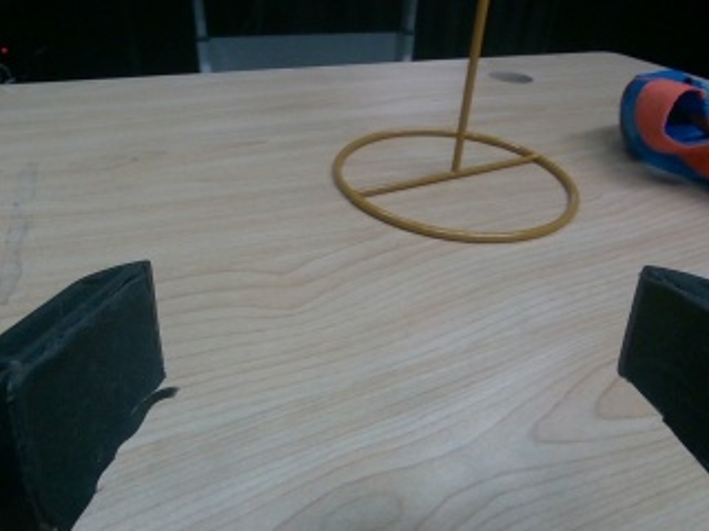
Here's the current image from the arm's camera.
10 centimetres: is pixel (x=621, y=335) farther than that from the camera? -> Yep.
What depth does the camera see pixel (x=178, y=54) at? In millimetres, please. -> 1553 millimetres.
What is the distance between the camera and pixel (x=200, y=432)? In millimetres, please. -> 158 millimetres.
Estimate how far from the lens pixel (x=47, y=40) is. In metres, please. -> 1.596 metres.
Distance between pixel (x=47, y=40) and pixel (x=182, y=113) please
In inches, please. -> 63.9 inches.
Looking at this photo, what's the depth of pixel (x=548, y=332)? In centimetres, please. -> 20.8 centimetres.
